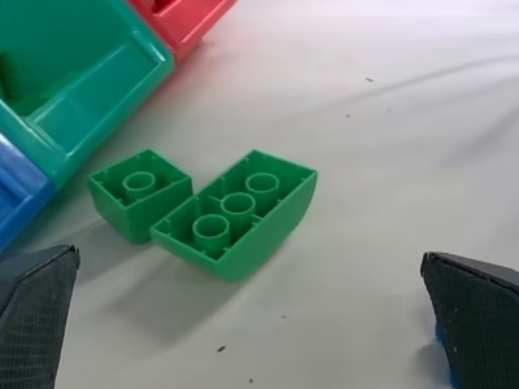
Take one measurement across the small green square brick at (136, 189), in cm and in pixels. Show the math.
Physical span ≈ 3.5 cm
Endpoints: (106, 221), (165, 160)
Span in the image = √((165 − 106)² + (221 − 160)²) = 85 px
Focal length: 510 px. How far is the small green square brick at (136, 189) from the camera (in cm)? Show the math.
Depth = focal length × physical span ÷ span in the image = 510 × 3.5 ÷ 85 = 21.0 cm
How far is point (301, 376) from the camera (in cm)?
15.2
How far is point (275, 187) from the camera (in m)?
0.191
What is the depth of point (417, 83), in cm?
27.6
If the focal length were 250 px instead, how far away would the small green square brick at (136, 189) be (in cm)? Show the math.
Depth = focal length × physical span ÷ span in the image = 250 × 3.5 ÷ 85 = 10.3 cm
